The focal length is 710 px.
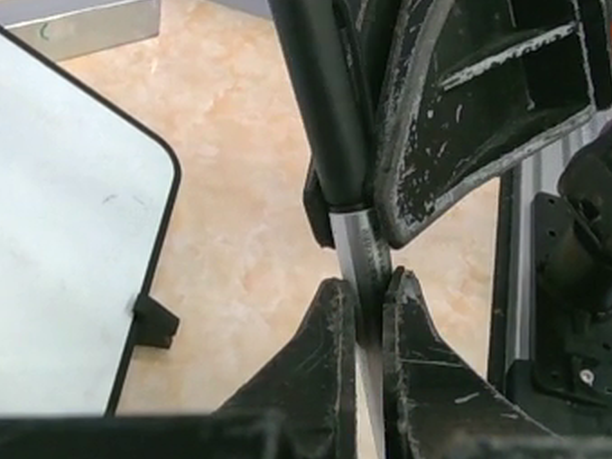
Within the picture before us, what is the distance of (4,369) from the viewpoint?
355mm

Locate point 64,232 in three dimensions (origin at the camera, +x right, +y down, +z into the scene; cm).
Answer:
(-13.6, 0.1, 41.2)

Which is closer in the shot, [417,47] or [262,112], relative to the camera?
[417,47]

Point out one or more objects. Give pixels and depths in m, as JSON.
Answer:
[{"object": "small grey flat bar", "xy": [74, 13], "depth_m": 0.588}]

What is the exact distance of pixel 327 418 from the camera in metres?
0.077

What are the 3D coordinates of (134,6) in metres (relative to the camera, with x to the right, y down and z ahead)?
(-0.148, -0.194, 0.620)

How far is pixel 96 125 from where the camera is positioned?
0.465 m

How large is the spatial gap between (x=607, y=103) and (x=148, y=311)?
0.309 metres

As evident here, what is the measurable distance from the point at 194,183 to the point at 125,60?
0.156 meters

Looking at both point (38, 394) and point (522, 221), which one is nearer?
point (38, 394)

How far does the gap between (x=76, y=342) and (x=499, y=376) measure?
0.901 feet

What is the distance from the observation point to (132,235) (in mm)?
446

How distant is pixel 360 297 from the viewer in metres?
0.132

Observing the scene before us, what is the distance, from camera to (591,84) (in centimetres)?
17.1

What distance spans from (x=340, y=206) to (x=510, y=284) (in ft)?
1.416

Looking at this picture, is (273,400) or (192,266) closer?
(273,400)

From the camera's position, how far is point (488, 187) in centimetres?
61.0

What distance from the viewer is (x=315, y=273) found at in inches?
19.99
